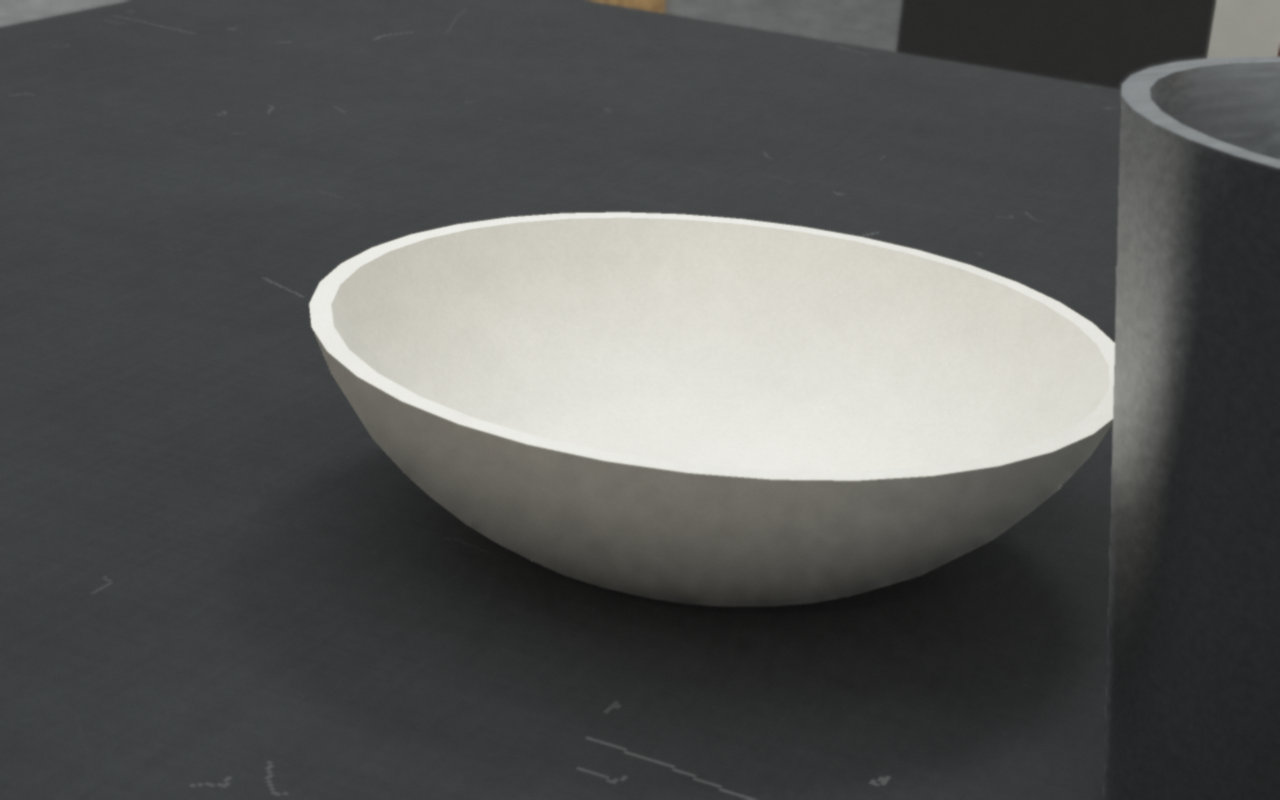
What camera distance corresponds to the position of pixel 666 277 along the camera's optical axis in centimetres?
37.4

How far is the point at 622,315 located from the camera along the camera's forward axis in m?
0.371

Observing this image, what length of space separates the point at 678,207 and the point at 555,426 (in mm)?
158

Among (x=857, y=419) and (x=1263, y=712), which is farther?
(x=857, y=419)

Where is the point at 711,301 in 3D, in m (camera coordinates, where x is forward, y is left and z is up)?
(0.373, -0.012, 0.016)

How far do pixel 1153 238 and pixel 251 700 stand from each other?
12.1 centimetres

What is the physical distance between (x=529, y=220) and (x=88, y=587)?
4.00 inches

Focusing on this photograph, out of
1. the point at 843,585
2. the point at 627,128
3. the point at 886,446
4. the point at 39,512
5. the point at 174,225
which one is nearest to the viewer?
the point at 843,585

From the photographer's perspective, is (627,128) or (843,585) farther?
(627,128)

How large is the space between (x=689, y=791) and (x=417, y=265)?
116mm

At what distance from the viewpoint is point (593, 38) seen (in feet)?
2.218

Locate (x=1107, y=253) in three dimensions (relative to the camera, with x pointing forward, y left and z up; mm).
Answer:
(496, -102, 32)

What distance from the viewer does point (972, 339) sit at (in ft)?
1.166

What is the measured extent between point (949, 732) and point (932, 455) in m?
0.073

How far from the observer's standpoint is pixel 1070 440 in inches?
11.43

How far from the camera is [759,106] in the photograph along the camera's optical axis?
1.991ft

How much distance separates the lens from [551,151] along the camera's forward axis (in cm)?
54.2

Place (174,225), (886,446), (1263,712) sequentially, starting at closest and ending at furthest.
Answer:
(1263,712) → (886,446) → (174,225)

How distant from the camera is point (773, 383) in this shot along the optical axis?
0.367 metres

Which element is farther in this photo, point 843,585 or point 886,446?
point 886,446

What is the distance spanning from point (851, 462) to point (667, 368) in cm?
3.5

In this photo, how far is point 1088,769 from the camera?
275mm

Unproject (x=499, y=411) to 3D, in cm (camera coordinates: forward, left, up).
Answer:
(35.1, 2.2, -0.2)
